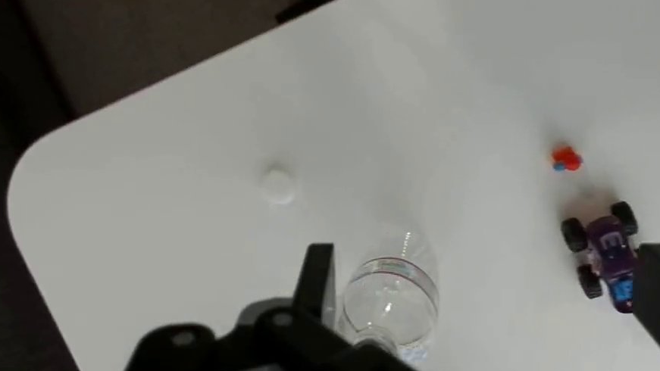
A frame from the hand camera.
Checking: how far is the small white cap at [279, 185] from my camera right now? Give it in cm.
~47.9 cm
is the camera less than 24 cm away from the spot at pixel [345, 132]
No
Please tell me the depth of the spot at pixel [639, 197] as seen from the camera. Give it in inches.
~16.6 in
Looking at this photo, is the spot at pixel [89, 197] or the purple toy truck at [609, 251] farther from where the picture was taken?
The spot at pixel [89, 197]
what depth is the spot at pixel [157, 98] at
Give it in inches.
~19.5 in
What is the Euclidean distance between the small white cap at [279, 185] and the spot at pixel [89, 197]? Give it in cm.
~17.6 cm
